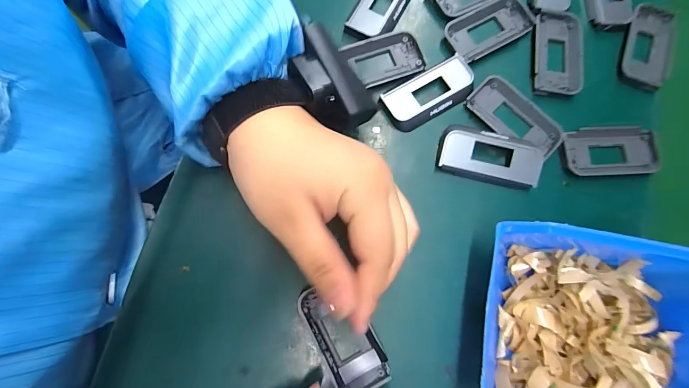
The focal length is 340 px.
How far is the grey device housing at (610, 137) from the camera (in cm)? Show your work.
Edge pixels: (562, 153), (657, 149)
True size ≈ 7.4 cm
Size in pixels = √((657 - 562)² + (153 - 149)²) = 95 px
Depth = focal length · true size / size in pixels = 340 · 7.4 / 95 = 26.5 cm
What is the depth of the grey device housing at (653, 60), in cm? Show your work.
Edge pixels: (654, 6), (640, 87)
True size ≈ 7.1 cm
Size in pixels = √((654 - 640)² + (87 - 6)²) = 82 px
Depth = focal length · true size / size in pixels = 340 · 7.1 / 82 = 29.4 cm
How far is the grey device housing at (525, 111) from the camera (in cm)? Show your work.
Edge pixels: (478, 86), (555, 150)
True size ≈ 7.8 cm
Size in pixels = √((555 - 478)² + (150 - 86)²) = 100 px
Depth = focal length · true size / size in pixels = 340 · 7.8 / 100 = 26.5 cm
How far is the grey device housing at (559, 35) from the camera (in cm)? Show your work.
Edge pixels: (558, 12), (558, 94)
True size ≈ 6.8 cm
Size in pixels = 94 - 12 = 82 px
Depth = focal length · true size / size in pixels = 340 · 6.8 / 82 = 28.2 cm
